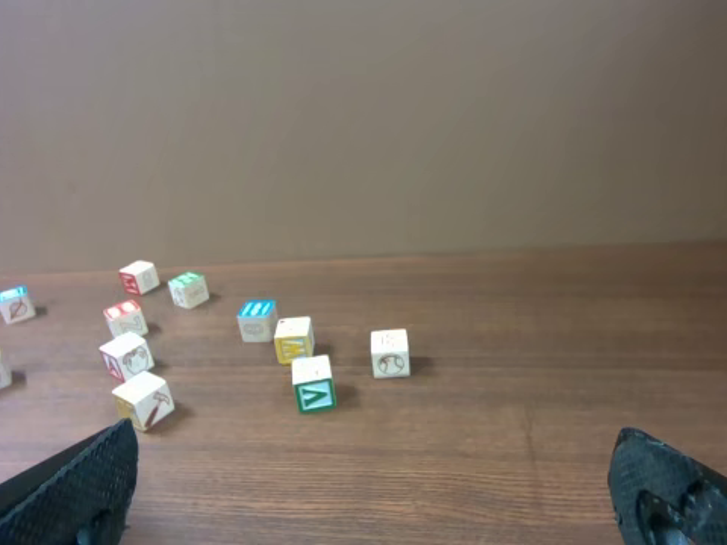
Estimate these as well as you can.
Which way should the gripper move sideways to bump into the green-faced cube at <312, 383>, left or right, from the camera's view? left
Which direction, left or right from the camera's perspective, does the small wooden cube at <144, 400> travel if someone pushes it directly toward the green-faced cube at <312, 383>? right
